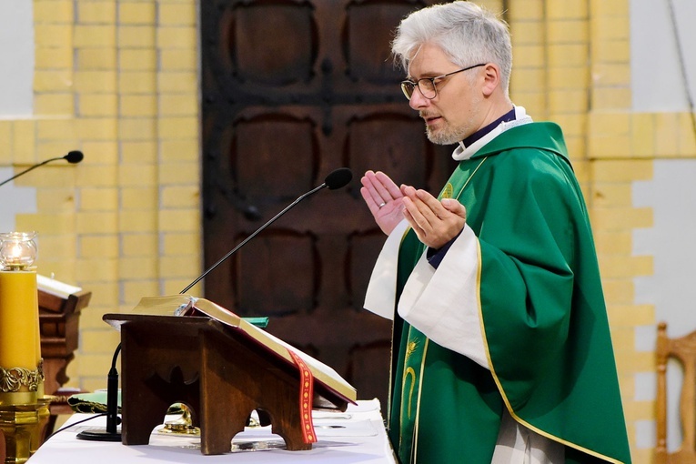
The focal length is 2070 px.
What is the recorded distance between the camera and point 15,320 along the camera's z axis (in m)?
4.27

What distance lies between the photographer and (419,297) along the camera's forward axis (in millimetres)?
4633

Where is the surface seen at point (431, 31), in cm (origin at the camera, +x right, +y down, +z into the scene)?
(22, -52, 537)

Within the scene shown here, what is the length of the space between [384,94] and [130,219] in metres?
1.57

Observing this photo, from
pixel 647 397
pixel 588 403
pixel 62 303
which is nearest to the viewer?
pixel 588 403

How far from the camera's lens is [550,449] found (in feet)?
16.3

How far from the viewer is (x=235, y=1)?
1130 cm

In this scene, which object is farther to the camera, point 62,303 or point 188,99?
point 188,99

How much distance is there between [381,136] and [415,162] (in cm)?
24

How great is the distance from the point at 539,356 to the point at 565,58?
6574 mm

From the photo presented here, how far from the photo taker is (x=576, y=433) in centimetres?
475

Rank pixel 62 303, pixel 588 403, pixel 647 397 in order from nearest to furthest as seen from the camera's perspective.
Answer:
pixel 588 403 → pixel 62 303 → pixel 647 397

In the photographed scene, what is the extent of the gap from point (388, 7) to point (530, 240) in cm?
677

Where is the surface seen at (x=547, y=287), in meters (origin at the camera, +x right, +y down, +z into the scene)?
(0.44, 0.12, 4.59)

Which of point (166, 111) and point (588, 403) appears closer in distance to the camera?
point (588, 403)

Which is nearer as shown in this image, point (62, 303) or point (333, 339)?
point (62, 303)

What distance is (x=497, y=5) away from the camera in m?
11.3

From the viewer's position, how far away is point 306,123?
11.4 meters

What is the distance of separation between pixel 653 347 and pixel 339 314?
1.73 meters

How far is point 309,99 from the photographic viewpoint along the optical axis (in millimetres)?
11406

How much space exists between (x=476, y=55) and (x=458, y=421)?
1.08 m

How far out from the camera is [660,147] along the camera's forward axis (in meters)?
10.9

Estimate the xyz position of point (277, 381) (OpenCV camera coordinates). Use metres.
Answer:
(-0.14, 0.29, 4.07)
